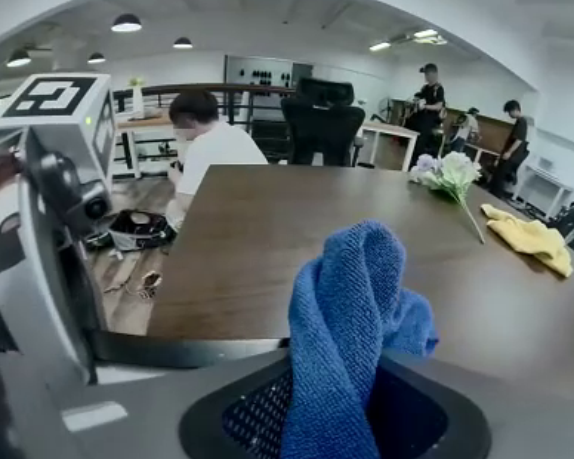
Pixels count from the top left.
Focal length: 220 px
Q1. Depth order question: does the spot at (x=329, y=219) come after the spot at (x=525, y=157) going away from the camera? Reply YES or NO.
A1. NO

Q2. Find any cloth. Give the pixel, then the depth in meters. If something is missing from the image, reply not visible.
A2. (x=348, y=311), 0.08 m

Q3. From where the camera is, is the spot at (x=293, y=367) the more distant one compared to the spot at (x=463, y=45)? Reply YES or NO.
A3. NO

